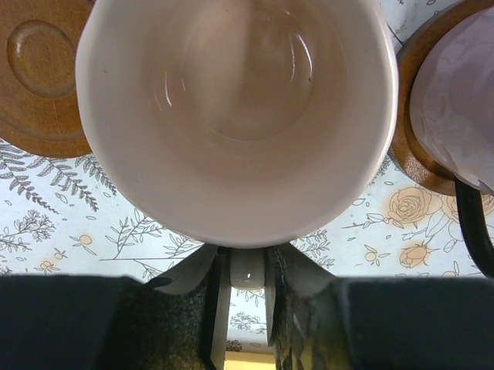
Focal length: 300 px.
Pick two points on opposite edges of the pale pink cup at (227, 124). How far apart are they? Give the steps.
Physical size ≈ 8.6 cm
Edge pixels: (82, 124), (394, 124)
Size in the image = 394 - 82 = 312 px
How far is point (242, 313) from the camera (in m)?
0.233
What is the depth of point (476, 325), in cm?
3.0
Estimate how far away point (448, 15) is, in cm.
14.8
